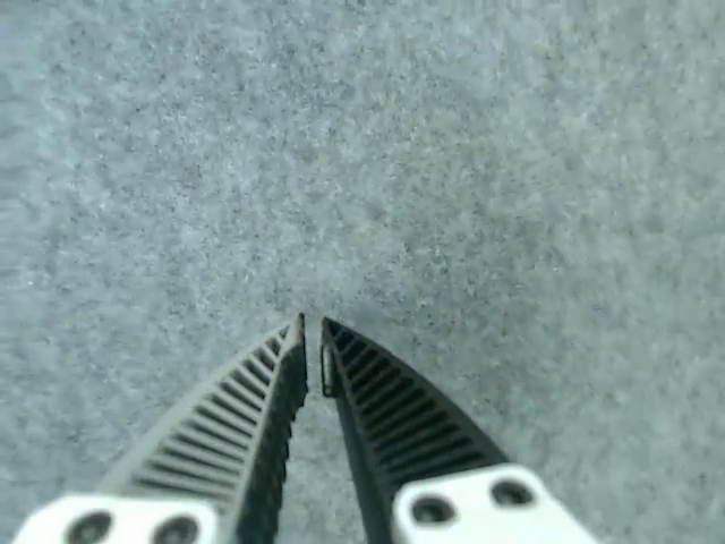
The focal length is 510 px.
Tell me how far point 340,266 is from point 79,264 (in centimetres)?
8.5

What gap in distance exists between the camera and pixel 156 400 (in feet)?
0.58

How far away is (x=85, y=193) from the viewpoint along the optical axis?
164mm

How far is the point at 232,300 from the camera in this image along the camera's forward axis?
6.99 inches

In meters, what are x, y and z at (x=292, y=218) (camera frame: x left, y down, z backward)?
(0.024, -0.019, -0.178)

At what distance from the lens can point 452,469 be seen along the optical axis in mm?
82

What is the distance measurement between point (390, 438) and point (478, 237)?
0.12 meters

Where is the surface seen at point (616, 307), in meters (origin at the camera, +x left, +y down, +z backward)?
(-0.105, 0.014, -0.210)

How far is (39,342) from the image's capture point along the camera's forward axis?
166 mm

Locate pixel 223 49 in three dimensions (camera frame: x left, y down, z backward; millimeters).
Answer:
(45, -73, -168)

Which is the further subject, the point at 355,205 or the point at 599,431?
the point at 599,431

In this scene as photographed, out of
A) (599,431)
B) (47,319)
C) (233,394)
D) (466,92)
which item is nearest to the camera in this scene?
(233,394)

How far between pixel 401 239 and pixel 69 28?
0.413 feet

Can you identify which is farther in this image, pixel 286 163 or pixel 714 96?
pixel 714 96

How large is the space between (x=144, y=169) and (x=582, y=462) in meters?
0.20

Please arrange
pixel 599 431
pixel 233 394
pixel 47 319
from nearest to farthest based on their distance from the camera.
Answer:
pixel 233 394 < pixel 47 319 < pixel 599 431

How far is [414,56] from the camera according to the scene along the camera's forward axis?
0.18 meters

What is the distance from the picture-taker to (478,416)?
202 millimetres

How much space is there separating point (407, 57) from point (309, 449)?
0.478ft

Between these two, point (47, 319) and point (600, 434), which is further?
point (600, 434)

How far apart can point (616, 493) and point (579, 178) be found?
0.14m

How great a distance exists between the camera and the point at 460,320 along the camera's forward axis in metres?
0.20

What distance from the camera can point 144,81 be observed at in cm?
16.4
